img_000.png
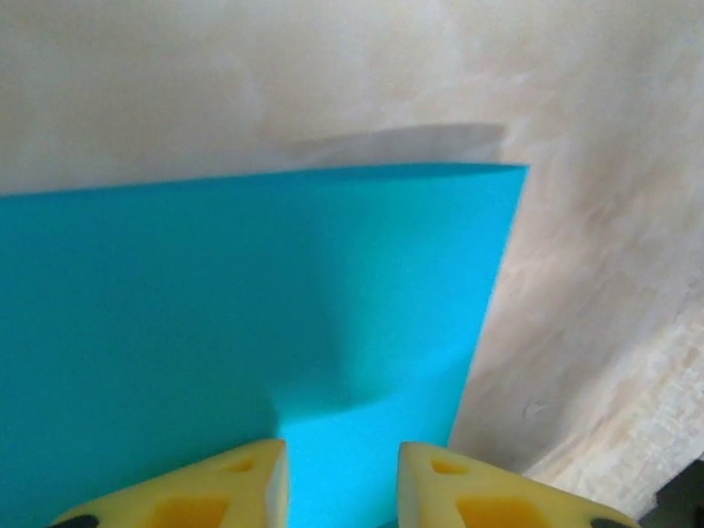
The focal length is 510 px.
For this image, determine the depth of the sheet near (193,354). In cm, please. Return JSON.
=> {"result_cm": 7.5}
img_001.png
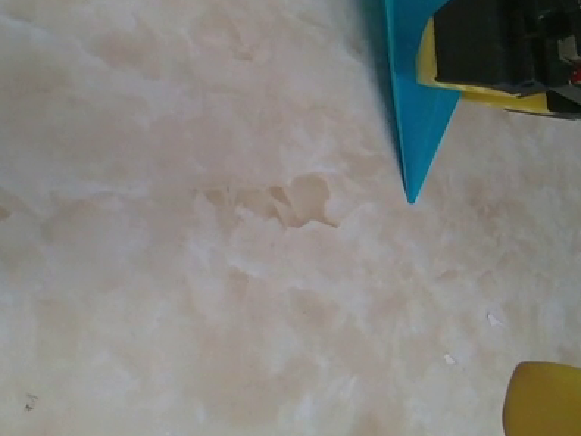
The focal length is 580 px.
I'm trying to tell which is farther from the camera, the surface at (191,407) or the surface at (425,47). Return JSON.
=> {"result": "surface at (425,47)"}
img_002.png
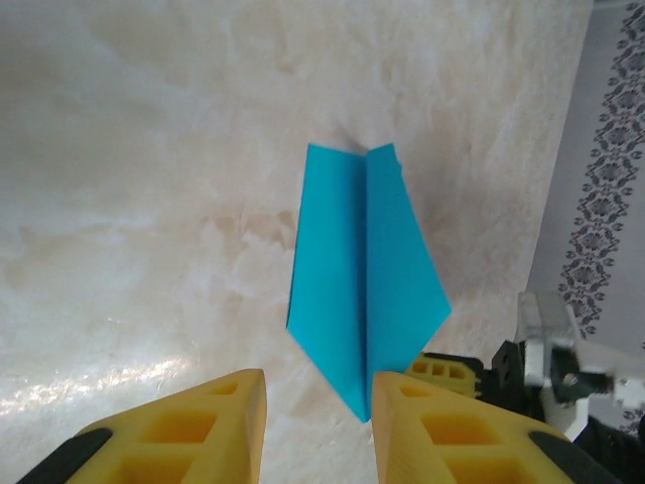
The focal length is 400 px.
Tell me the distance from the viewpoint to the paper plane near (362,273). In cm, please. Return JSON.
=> {"result_cm": 26.4}
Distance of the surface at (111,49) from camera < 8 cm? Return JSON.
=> {"result": false}
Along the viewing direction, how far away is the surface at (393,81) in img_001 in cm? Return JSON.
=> {"result_cm": 34.0}
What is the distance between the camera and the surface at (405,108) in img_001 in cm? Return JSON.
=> {"result_cm": 34.3}
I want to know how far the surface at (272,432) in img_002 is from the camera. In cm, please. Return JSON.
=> {"result_cm": 22.8}
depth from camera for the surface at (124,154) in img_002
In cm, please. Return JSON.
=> {"result_cm": 13.5}
